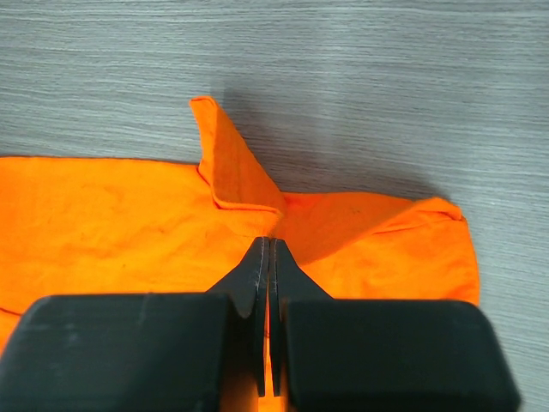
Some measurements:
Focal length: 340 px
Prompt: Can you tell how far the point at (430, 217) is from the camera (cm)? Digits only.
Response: 23.5

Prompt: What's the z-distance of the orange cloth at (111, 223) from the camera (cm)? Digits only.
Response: 32.3

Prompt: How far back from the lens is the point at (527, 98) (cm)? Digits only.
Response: 20.8

